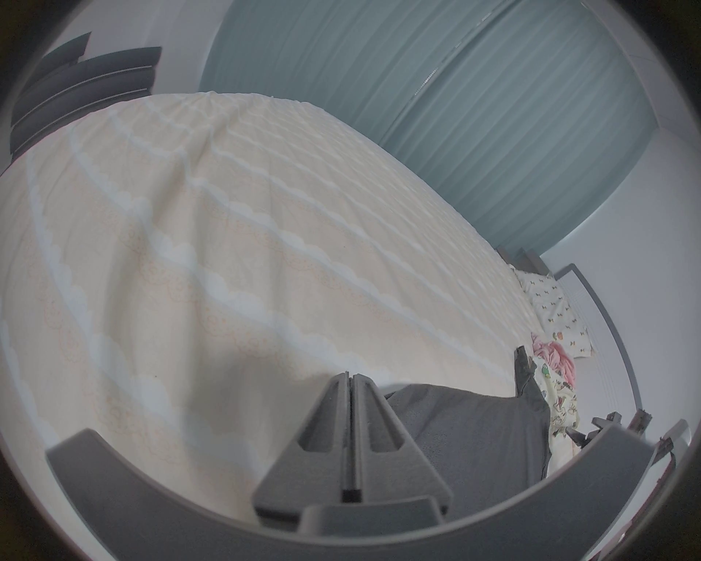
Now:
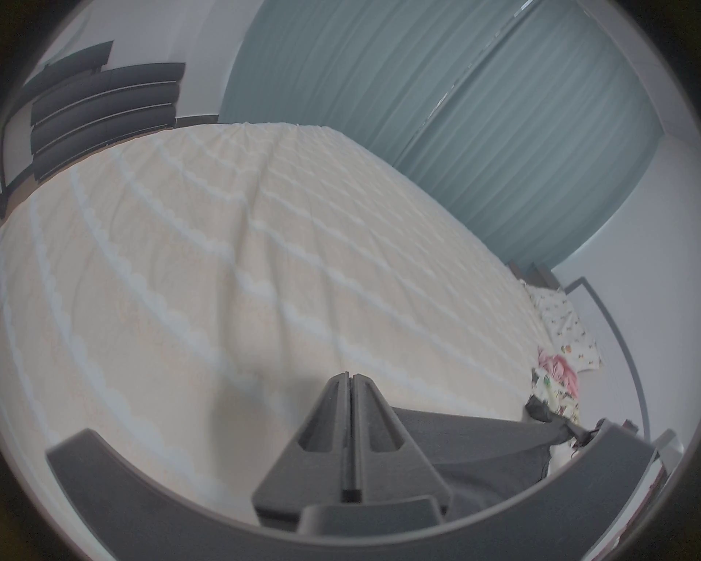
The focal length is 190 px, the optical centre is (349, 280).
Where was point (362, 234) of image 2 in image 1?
[333, 197]
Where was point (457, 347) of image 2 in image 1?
[452, 335]
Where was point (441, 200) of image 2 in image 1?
[428, 181]
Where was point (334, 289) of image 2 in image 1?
[287, 258]
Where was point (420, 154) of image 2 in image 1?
[406, 133]
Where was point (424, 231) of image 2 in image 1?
[410, 204]
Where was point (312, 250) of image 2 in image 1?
[263, 209]
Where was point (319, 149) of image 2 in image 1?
[294, 118]
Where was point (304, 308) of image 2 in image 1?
[237, 281]
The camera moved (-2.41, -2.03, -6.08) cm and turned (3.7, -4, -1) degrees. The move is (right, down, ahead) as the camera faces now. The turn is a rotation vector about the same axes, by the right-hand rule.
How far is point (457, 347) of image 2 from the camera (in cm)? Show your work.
Match in image 1: (452, 335)
Lens distortion: too large to triangulate
Depth by eye ≈ 27.4 cm
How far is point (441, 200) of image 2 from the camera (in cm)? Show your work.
Match in image 1: (428, 181)
Lens distortion: too large to triangulate
Depth by eye ≈ 127.0 cm
